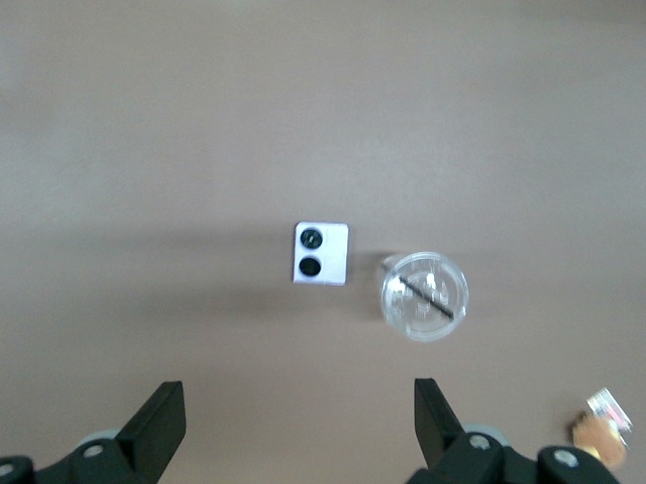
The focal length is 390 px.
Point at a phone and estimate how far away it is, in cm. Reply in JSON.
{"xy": [320, 255], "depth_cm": 56.2}
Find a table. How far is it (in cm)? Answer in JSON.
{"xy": [152, 122], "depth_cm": 53.9}
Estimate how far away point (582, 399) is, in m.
0.603
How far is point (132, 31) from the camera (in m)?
0.526
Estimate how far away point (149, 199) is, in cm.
54.9
